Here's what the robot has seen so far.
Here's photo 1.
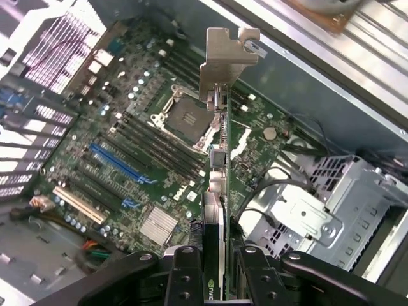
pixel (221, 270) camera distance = 13 centimeters
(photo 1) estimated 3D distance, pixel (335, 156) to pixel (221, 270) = 30 centimeters
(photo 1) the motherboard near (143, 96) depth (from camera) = 38 centimeters
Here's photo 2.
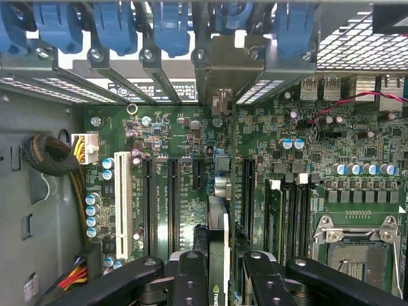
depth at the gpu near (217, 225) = 13 centimeters
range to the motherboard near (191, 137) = 21 centimeters
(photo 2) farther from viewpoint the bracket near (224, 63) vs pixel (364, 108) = pixel (364, 108)
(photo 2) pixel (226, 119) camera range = 21 centimeters
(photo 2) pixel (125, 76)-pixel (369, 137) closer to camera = pixel (125, 76)
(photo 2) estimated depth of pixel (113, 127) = 21 centimeters
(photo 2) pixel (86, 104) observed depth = 20 centimeters
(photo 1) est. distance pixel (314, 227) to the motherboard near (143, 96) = 30 centimeters
